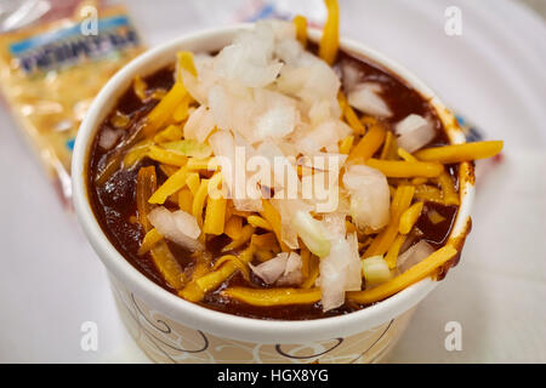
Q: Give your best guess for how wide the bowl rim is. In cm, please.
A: 9.0 cm
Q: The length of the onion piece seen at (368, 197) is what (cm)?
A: 1.6 cm
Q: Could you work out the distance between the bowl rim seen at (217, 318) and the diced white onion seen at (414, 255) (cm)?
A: 5.2 cm
